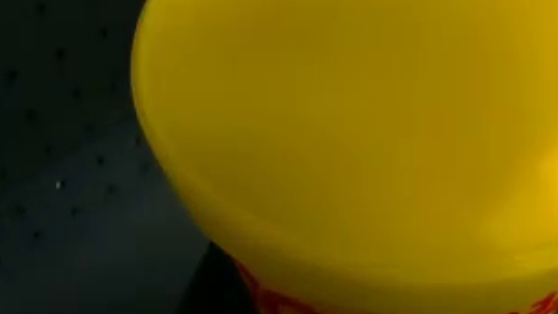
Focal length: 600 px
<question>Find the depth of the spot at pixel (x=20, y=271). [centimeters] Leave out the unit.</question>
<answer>35</answer>
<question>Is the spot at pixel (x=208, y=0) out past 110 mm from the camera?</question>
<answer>No.</answer>
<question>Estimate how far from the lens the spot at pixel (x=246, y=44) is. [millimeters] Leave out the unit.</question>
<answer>67</answer>
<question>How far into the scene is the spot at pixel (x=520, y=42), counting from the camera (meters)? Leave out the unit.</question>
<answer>0.06</answer>
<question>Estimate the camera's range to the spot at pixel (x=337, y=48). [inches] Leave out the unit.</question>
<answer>3</answer>
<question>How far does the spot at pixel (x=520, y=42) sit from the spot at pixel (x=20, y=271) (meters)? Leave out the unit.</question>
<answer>0.35</answer>
